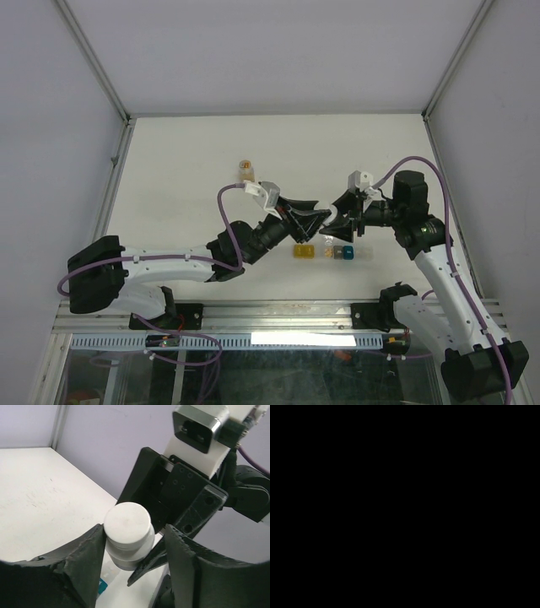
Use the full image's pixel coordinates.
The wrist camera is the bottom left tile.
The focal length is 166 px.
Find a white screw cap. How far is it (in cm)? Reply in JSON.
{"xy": [127, 522], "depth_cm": 13.4}
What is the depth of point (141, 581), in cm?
45.4
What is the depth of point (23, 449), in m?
0.641
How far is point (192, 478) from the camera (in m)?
0.167
